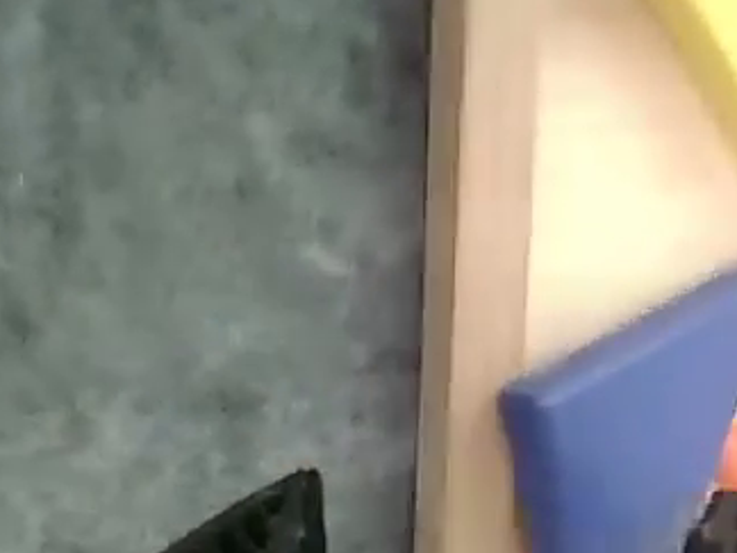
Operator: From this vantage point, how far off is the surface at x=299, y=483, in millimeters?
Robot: 120 millimeters
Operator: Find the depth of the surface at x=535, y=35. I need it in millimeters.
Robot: 121 millimeters
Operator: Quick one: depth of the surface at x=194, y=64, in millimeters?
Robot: 116 millimeters
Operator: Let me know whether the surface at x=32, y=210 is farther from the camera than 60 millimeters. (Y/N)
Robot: Y
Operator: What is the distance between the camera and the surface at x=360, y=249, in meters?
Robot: 0.126 meters
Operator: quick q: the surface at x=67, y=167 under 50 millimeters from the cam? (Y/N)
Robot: N
